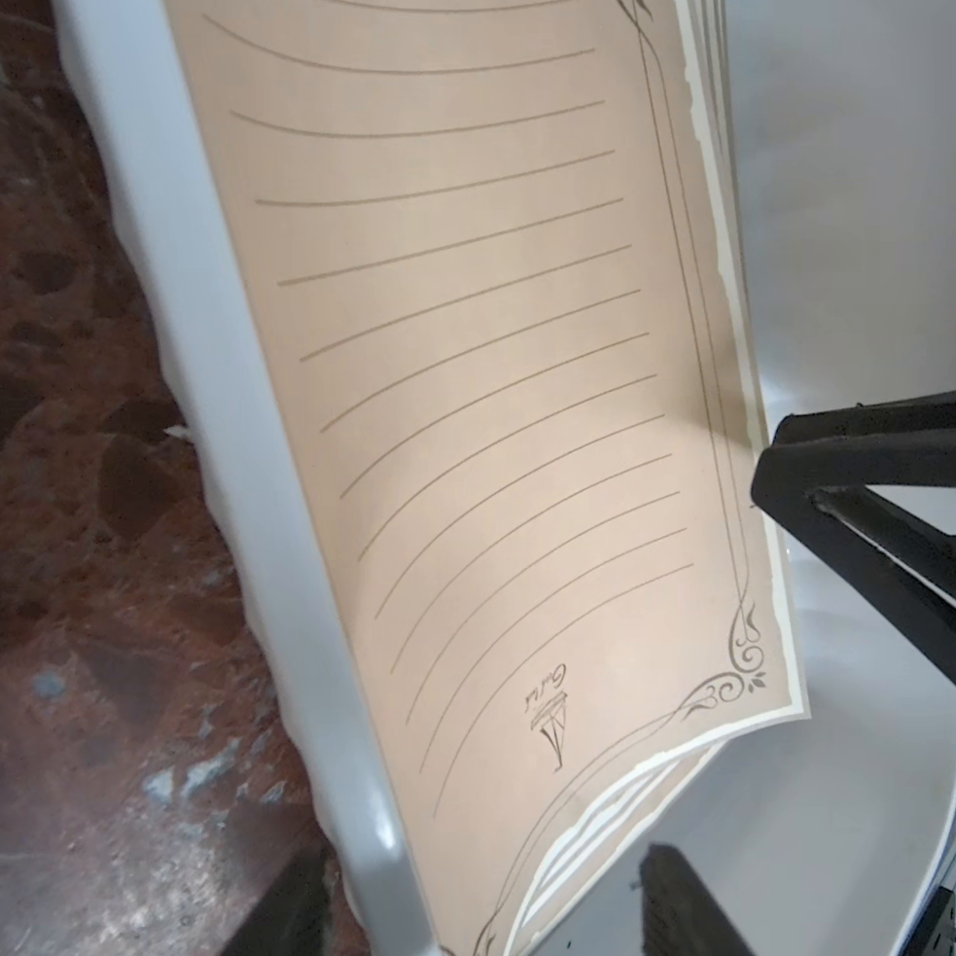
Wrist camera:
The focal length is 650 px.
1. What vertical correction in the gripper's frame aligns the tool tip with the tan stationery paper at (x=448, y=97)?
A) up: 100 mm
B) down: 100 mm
A
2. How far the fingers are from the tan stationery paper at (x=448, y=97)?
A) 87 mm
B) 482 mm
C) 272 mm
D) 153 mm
D
